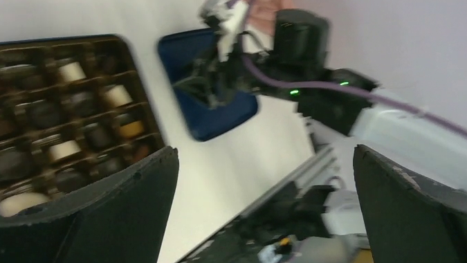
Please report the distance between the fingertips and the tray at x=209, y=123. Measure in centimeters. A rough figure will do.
40 centimeters
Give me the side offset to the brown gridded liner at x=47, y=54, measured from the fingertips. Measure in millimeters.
238 millimeters to the left
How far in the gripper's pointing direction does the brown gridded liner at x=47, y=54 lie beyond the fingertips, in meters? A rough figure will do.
0.18 meters
